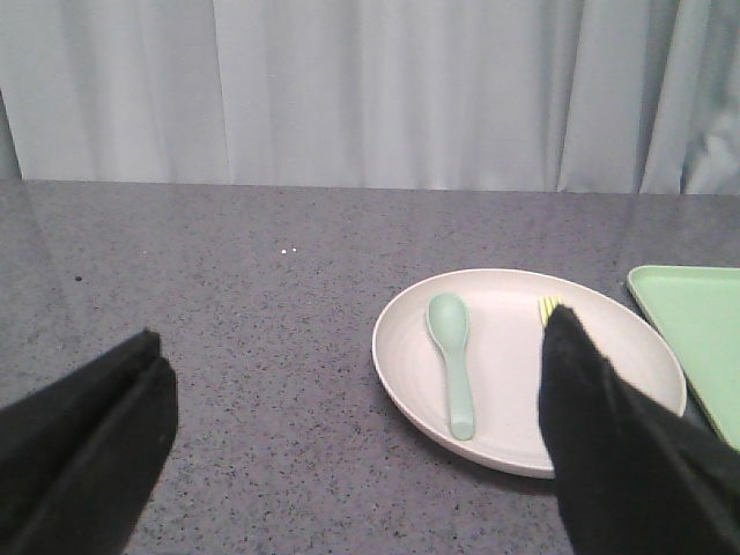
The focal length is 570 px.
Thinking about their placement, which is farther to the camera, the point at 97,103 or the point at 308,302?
the point at 97,103

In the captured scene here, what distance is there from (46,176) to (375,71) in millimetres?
480

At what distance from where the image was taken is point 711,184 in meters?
0.76

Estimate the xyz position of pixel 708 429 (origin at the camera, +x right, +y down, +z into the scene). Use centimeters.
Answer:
(23.9, 12.6, 40.6)

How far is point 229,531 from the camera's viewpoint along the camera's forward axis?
33.5cm

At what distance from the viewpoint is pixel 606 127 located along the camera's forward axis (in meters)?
0.72

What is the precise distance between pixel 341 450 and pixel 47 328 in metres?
0.29

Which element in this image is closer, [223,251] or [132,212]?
[223,251]

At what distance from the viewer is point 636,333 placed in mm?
465

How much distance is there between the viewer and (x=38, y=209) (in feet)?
2.34

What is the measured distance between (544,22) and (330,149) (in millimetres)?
303

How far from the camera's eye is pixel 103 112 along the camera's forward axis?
745 mm

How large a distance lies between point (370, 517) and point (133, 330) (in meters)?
0.28

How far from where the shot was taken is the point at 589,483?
88 mm

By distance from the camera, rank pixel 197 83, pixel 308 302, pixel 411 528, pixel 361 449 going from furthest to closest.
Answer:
pixel 197 83 > pixel 308 302 > pixel 361 449 > pixel 411 528

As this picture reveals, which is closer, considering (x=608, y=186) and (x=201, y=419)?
(x=201, y=419)

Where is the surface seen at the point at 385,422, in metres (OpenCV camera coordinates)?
(0.011, 0.124, 0.412)

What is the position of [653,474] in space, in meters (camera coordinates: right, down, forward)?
(0.037, 0.029, 0.074)

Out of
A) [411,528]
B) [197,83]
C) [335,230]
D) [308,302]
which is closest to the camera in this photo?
[411,528]

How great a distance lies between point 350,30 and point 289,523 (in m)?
0.55

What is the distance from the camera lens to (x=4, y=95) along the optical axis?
740 mm

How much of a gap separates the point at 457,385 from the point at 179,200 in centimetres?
47.8

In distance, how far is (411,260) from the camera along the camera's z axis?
613 millimetres
